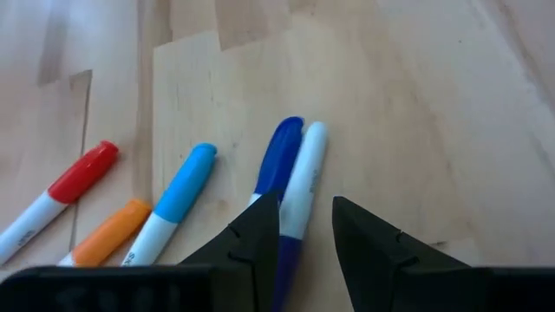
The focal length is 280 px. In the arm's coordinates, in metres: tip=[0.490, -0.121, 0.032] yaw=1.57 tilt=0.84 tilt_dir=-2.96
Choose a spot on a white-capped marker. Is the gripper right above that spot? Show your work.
White-capped marker: at (305, 169)
Going straight down, the gripper lands at: (306, 209)
Gap right in the image ~ 0.000 m
Gap up in the image ~ 0.017 m
Image right, in the arm's axes = (cos(yaw), sin(yaw)) = (cos(1.57), sin(1.57)) = (0.001, 1.000)
Image up, in the arm's axes = (-sin(yaw), cos(yaw)) = (-1.000, 0.001)
Move = gap right * image right + gap up * image up = 0.000 * (0.001, 1.000) + 0.017 * (-1.000, 0.001) = (-0.017, 0.000) m
Goal = tip + move = (0.490, -0.121) + (-0.017, 0.000) = (0.473, -0.121) m
Distance to move = sqrt((-0.017)**2 + 0.000**2) = 0.017 m
Lined up (within 0.02 m)? 0.017 < 0.02, so yes
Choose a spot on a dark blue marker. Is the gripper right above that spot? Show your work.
Dark blue marker: at (279, 152)
Going straight down, the gripper lands at: (306, 209)
Gap right in the image ~ -0.011 m
Gap up in the image ~ 0.026 m
Image right, in the arm's axes = (cos(yaw), sin(yaw)) = (cos(1.57), sin(1.57)) = (0.001, 1.000)
Image up, in the arm's axes = (-sin(yaw), cos(yaw)) = (-1.000, 0.001)
Move = gap right * image right + gap up * image up = -0.011 * (0.001, 1.000) + 0.026 * (-1.000, 0.001) = (-0.026, -0.011) m
Goal = tip + move = (0.490, -0.121) + (-0.026, -0.011) = (0.464, -0.132) m
Distance to move = sqrt((-0.026)**2 + (-0.011)**2) = 0.028 m
Lined up (within 0.02 m)? 0.028 >= 0.02, so no
